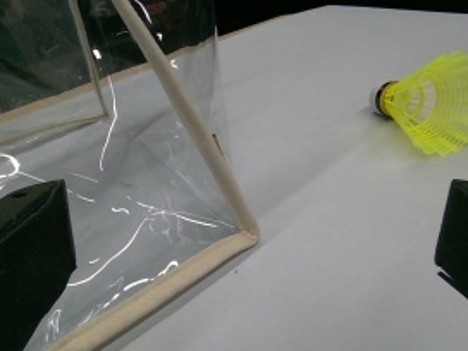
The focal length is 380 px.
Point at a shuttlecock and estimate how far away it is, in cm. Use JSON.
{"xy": [439, 102], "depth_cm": 26.1}
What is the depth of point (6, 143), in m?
0.337
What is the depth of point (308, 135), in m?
0.295
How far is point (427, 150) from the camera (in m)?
0.250
